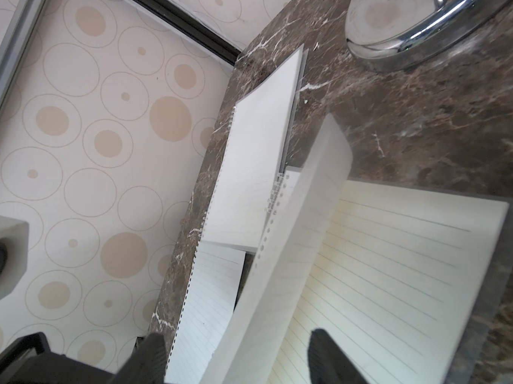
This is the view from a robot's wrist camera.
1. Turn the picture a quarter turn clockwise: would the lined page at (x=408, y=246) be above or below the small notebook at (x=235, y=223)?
Below.
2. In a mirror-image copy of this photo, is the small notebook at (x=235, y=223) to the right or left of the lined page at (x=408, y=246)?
Right.
